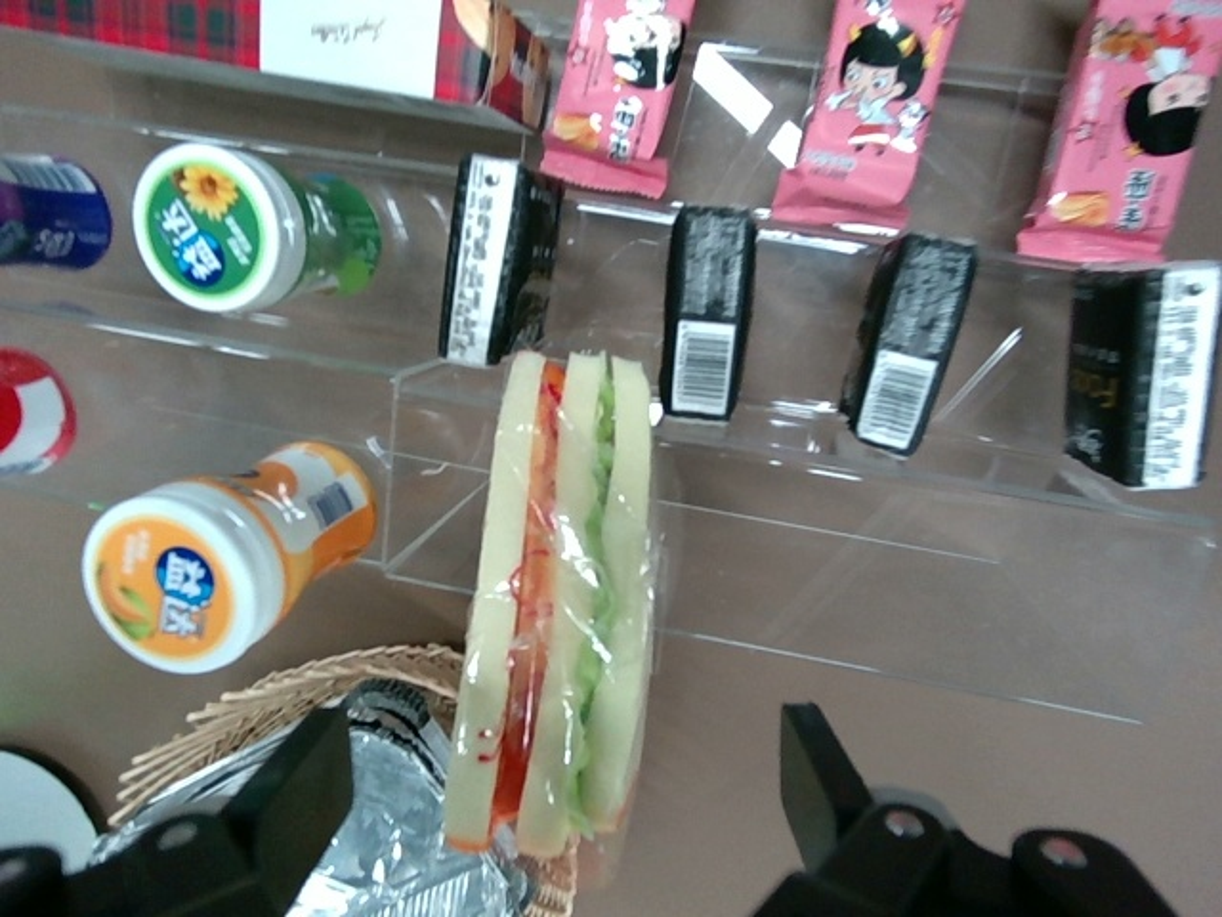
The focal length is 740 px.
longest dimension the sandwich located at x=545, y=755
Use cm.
Roughly 15.0 centimeters
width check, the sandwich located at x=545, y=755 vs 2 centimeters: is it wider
Yes
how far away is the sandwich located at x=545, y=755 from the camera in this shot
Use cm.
Roughly 19.3 centimeters
